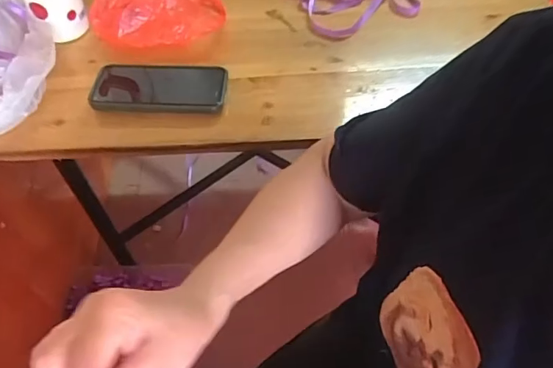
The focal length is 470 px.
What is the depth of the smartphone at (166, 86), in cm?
57.7
